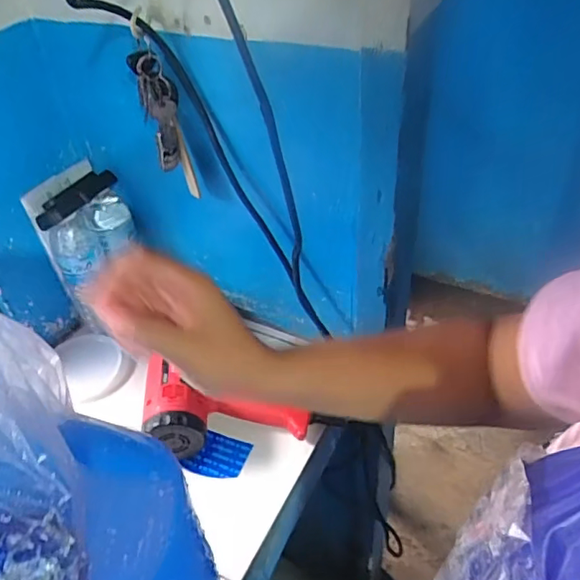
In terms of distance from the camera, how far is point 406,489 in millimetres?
1435

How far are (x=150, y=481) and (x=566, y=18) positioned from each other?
1.291 m

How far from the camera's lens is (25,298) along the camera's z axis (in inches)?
27.55

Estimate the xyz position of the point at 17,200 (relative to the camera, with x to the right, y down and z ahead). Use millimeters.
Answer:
(-327, -107, 644)

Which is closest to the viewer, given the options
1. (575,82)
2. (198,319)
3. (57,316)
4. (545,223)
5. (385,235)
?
(198,319)

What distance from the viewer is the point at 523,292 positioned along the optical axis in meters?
1.900

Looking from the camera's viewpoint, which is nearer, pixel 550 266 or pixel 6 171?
pixel 6 171

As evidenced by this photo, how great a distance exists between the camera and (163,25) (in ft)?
1.691

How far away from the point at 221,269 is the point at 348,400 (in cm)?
38.4

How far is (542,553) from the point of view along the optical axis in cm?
24.8

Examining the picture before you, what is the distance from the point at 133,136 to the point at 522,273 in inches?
60.57

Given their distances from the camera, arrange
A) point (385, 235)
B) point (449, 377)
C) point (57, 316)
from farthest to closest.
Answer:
point (57, 316), point (385, 235), point (449, 377)

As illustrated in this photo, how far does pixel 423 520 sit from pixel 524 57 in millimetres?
1118

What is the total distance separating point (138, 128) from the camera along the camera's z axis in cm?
64.7

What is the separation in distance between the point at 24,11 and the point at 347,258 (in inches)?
17.71

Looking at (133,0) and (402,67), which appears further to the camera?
(133,0)

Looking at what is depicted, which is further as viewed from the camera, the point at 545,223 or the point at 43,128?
the point at 545,223

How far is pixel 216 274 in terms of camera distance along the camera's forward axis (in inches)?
29.10

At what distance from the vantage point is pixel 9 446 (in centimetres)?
16.2

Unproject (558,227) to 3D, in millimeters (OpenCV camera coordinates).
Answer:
(839, -194, 1720)

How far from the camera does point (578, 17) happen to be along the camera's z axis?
1146mm

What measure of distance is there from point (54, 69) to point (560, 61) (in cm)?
110.5

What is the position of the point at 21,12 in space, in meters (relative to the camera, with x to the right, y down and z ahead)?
(-0.297, -0.307, 0.594)
